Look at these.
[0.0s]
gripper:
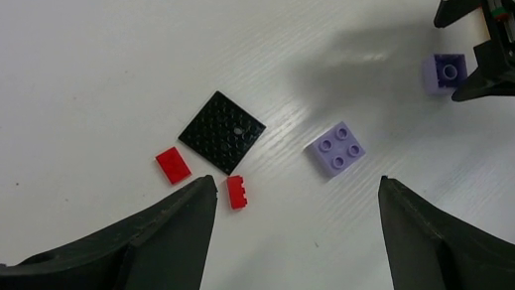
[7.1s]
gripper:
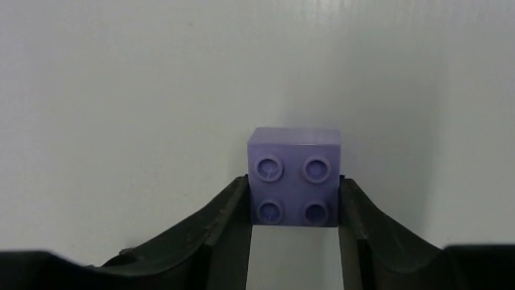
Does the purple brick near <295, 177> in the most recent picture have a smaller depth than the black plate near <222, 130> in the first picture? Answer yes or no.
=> yes
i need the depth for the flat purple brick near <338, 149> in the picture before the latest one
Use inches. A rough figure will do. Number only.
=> 12
